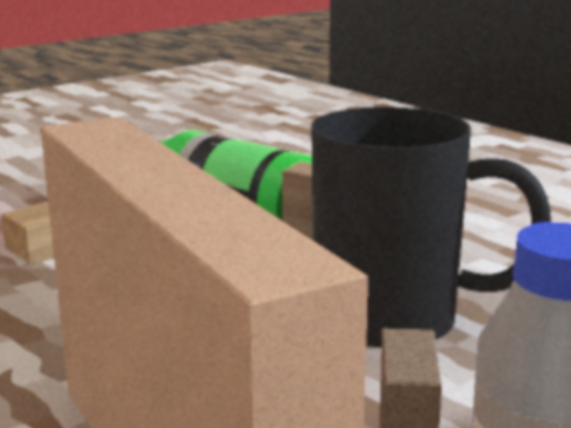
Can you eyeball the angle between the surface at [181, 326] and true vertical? around 0 deg
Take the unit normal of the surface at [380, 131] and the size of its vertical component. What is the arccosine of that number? around 89 deg
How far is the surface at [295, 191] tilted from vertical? around 0 deg
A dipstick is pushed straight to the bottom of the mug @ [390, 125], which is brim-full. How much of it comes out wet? around 0.101 m
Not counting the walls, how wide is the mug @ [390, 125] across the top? around 0.076 m
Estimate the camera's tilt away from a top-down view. around 70 deg
